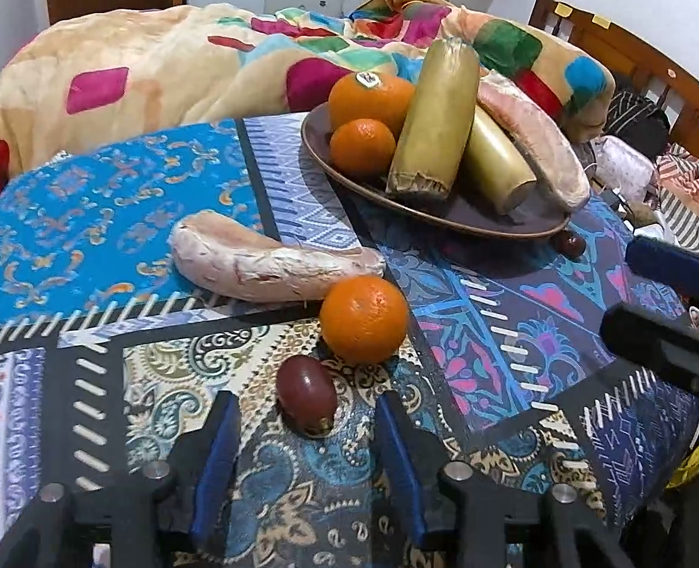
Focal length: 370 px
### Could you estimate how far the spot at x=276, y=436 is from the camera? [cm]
Roughly 11.7 cm

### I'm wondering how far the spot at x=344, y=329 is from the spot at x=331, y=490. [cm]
Roughly 5.5 cm

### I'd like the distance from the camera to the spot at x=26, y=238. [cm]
Roughly 15.8 cm

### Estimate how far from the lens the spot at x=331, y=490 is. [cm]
Roughly 10.7 cm

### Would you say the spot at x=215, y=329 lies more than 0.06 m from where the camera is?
Yes

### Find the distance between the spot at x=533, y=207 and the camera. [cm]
Roughly 22.9 cm

